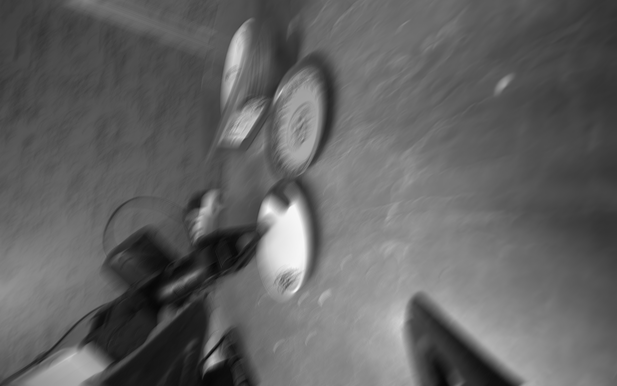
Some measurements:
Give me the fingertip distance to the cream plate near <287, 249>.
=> 9.5 in
